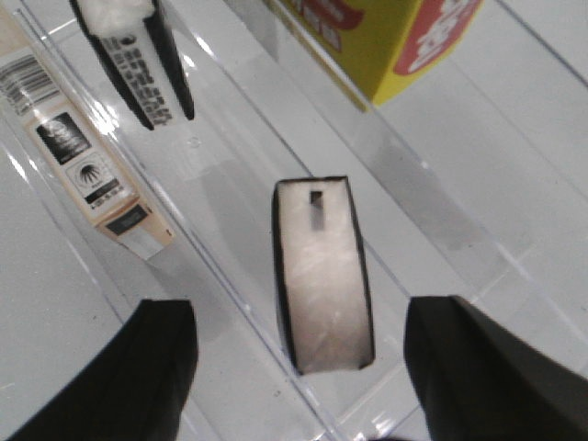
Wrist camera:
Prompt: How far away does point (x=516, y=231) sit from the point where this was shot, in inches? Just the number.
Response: 11.6

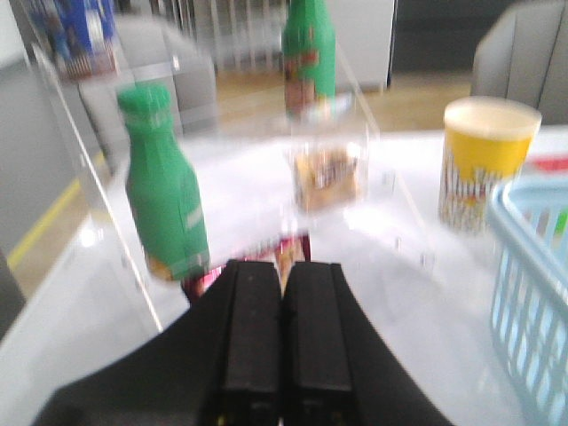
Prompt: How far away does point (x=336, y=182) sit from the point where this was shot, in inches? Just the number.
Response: 20.2

